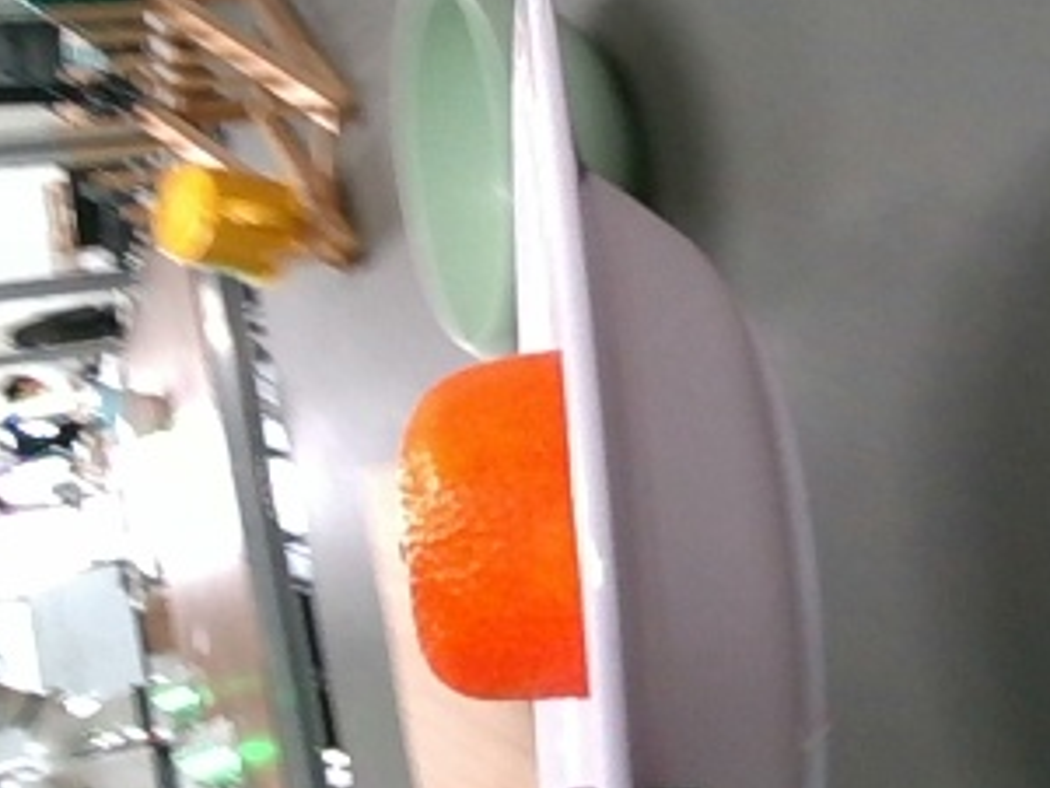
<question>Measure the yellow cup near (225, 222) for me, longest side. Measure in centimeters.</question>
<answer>10.3 cm</answer>
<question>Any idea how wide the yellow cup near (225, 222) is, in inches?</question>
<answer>2.5 in</answer>
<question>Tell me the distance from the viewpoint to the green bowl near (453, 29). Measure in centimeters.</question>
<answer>49.5 cm</answer>
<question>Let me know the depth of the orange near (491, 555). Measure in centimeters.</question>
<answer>18.4 cm</answer>
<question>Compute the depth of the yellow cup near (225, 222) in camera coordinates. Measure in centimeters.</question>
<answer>87.7 cm</answer>
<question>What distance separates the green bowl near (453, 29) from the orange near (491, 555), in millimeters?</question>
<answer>355 mm</answer>
